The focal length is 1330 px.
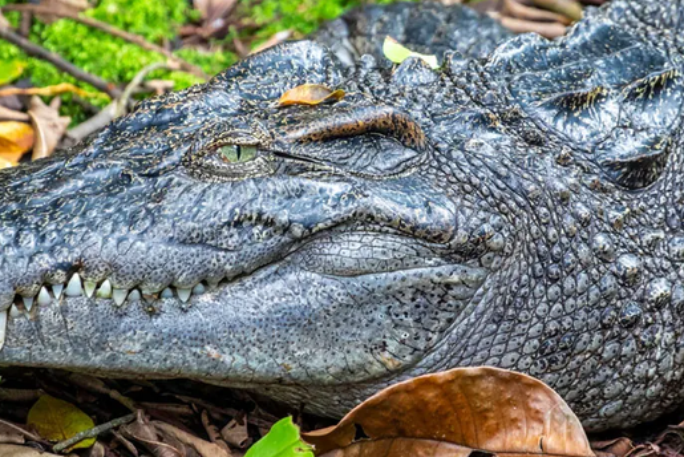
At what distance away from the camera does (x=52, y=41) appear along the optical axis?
464 cm

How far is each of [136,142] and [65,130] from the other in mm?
1022

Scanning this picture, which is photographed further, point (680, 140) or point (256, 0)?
point (256, 0)

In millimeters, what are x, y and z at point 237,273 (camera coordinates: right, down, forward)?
(-242, 102, 3171)

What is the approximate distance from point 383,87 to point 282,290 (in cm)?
72

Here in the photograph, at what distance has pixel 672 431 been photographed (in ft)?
11.9

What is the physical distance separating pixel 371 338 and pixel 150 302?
1.72ft

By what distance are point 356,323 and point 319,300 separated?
11 centimetres

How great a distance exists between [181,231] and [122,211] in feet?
0.46

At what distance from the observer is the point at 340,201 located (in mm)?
3189

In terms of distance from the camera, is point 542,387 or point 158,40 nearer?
point 542,387

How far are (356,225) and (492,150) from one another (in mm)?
422

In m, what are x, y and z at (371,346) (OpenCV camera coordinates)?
(0.07, 0.28, 3.24)

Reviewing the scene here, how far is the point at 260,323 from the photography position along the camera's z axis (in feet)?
10.4

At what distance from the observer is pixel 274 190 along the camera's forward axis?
125 inches

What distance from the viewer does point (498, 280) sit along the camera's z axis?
3.31 metres

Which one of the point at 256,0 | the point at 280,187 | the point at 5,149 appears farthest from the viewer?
the point at 256,0

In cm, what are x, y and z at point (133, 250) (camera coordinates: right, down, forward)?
(-47, 5, 310)

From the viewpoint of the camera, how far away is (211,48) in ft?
15.6

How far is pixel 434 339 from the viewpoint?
3.28 m

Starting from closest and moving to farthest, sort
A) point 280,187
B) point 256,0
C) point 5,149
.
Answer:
point 280,187, point 5,149, point 256,0

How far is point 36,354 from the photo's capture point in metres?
3.09

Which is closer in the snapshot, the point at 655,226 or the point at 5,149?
the point at 655,226
